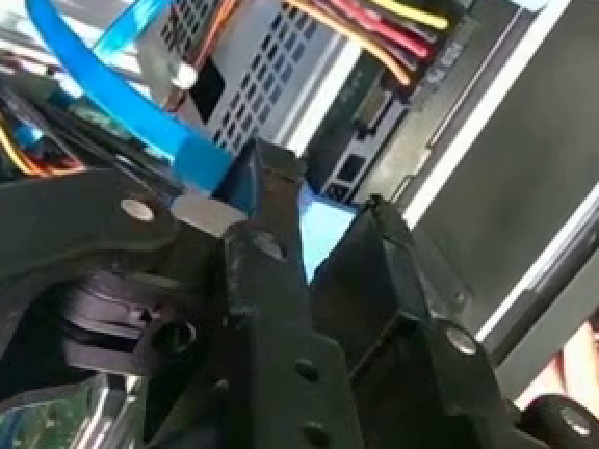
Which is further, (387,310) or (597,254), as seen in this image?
(597,254)

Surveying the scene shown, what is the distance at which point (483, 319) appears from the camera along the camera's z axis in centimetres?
24.9

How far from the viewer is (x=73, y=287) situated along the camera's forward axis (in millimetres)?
103

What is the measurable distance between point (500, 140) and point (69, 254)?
21.1 cm

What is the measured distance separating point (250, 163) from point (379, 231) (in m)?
0.027

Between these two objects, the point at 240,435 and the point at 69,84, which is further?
the point at 69,84

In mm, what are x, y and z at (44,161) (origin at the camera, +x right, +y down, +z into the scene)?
(-94, -23, 300)

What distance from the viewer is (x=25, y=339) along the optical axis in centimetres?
10.2

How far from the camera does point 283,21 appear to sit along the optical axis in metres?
0.232

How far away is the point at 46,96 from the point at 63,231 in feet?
0.627

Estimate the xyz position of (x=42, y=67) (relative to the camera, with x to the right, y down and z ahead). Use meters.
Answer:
(-0.087, -0.053, 0.277)

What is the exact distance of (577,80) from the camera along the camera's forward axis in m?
0.257

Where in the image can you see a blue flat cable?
(109,36)

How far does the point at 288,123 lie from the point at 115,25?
0.078 meters

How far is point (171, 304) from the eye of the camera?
0.114 meters

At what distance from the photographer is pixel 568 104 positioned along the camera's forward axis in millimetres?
256

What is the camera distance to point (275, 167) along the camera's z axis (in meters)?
0.147

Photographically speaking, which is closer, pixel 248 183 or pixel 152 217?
pixel 152 217
